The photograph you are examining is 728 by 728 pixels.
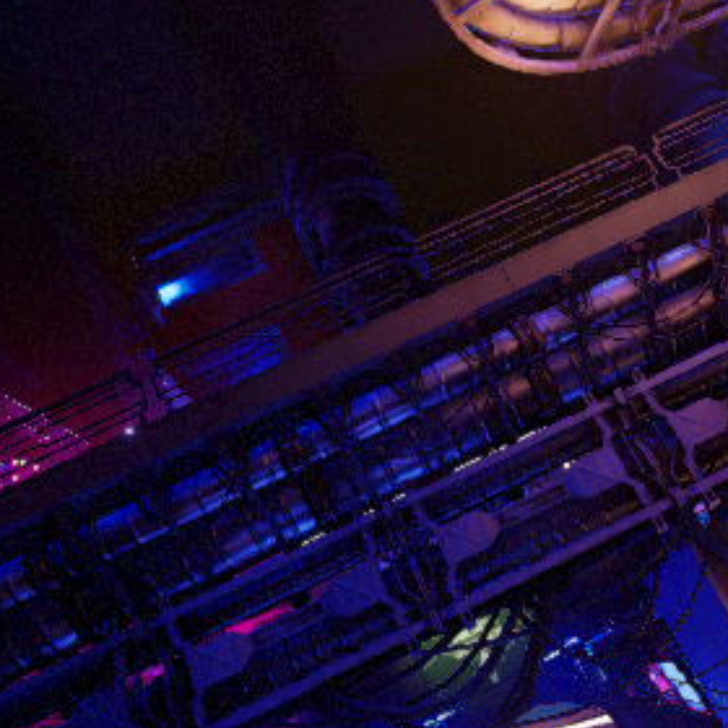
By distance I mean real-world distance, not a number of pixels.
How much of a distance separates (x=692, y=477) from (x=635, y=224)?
16.0 ft

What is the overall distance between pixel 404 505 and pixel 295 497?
221 centimetres

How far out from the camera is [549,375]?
16.5 metres

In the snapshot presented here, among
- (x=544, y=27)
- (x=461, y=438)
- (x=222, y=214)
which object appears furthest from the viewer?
(x=222, y=214)

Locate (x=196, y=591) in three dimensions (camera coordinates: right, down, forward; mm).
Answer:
(-3238, 4471, 17212)

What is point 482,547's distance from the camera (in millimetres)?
15514

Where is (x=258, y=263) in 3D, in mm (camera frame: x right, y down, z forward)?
(-8523, -8539, 70598)

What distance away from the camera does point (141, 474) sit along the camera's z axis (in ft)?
50.3

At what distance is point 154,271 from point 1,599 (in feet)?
191

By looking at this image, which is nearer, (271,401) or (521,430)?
(271,401)

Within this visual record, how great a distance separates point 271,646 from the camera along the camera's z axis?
16102 millimetres

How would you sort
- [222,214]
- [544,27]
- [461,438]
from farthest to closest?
[222,214] > [544,27] > [461,438]

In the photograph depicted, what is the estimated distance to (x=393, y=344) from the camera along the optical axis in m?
15.2

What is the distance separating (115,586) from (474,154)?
67.4 m

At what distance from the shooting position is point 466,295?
15248mm

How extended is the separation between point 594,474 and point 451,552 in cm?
308

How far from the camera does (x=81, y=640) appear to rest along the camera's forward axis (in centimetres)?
1702

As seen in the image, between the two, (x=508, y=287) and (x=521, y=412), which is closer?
(x=508, y=287)

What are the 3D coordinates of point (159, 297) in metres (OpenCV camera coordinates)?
(-16.63, -5.69, 71.09)

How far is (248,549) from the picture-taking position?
55.2 ft

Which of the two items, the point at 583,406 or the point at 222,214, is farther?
the point at 222,214

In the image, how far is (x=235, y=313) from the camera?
69.0m

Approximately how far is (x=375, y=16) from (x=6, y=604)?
2732 inches
